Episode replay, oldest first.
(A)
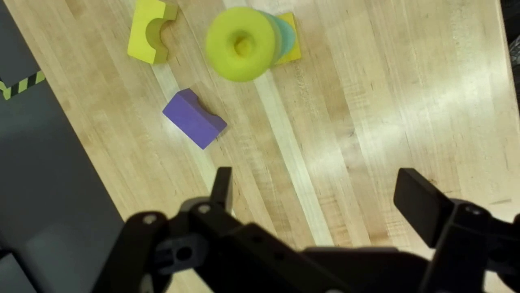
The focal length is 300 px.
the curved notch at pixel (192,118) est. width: 4.2cm
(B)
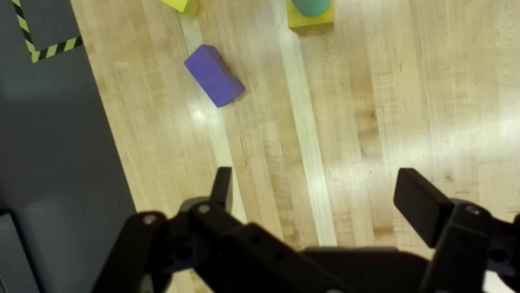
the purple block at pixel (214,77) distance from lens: 38.6cm
